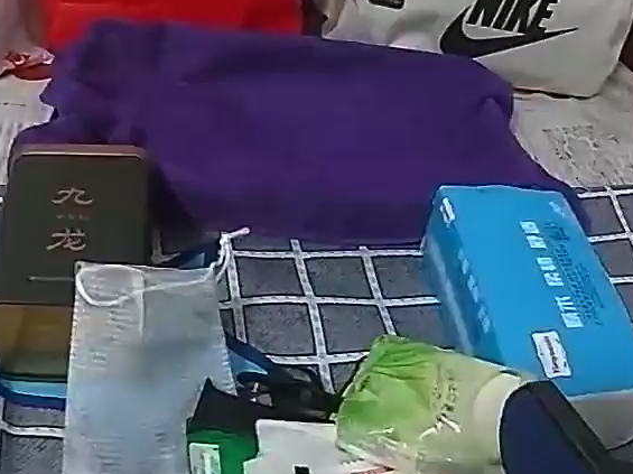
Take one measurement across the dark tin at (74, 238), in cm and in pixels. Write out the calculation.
Actual size ≈ 13.5 cm
Opposite edges: (43, 386), (95, 146)
Apparent size = √((95 − 43)² + (386 − 146)²) = 246 px
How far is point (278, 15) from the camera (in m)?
0.573
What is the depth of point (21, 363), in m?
0.331
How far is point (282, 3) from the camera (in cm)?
56.8
